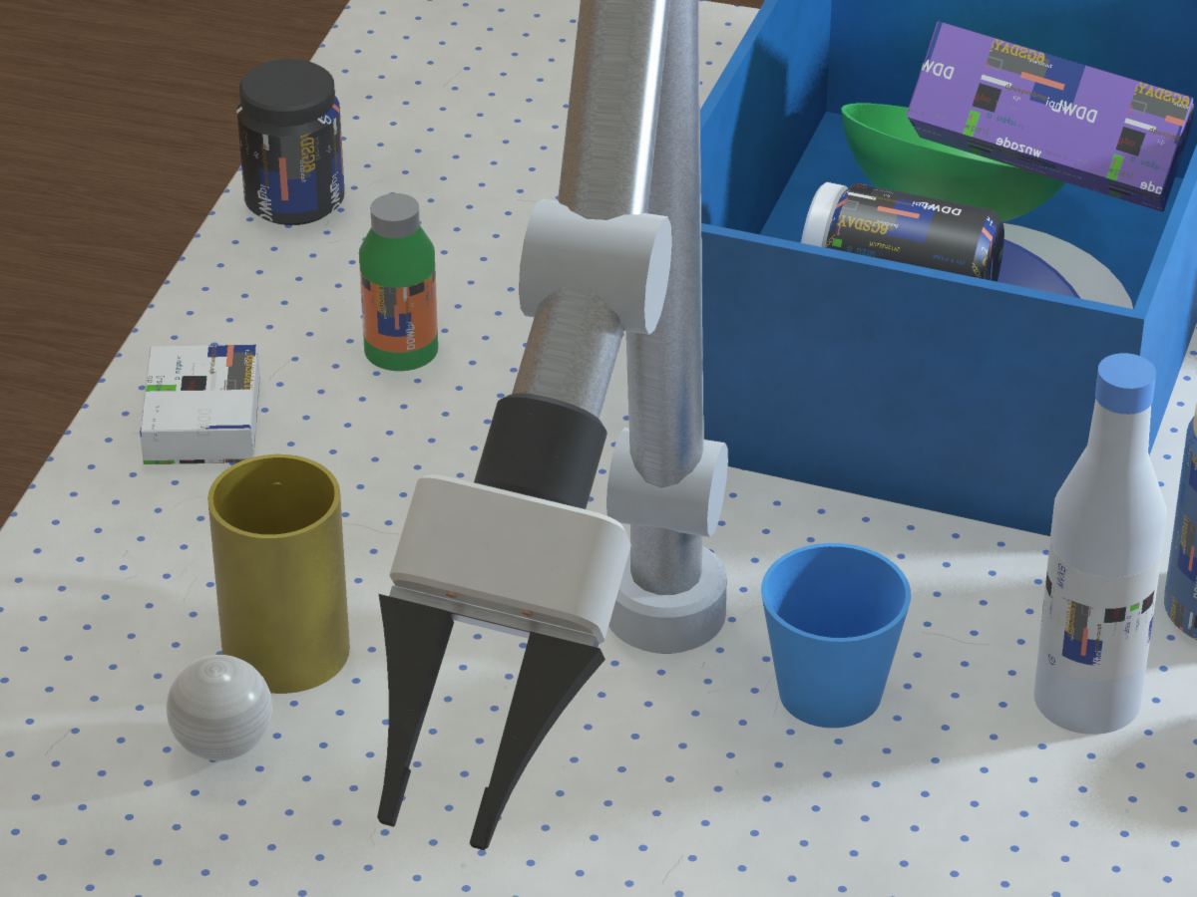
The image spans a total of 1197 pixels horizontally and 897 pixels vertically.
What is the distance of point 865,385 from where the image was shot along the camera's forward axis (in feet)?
6.562

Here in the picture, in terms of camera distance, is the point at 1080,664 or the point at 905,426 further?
the point at 905,426

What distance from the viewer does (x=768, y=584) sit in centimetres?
187.7

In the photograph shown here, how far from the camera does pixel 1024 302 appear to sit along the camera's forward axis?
1.926 meters

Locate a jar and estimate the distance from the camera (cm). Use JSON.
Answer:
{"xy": [290, 142], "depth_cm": 222.4}

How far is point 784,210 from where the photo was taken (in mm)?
2280

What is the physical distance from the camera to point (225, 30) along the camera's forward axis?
373.7 centimetres

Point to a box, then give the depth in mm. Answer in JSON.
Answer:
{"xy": [199, 405], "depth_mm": 2078}

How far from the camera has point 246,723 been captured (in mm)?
1843

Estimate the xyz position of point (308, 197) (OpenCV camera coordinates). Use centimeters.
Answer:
(-19.1, -16.6, 225.4)

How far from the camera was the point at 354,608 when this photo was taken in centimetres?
197.3

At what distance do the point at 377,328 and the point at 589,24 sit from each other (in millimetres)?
628

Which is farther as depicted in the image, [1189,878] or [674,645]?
[674,645]

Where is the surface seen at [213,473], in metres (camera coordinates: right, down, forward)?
(-0.233, 0.015, 2.069)

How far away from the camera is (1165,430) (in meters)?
2.101

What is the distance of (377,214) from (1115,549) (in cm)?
53.6

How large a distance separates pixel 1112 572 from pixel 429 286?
514 millimetres

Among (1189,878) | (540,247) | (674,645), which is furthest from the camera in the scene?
(674,645)

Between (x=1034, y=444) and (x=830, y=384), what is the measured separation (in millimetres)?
125
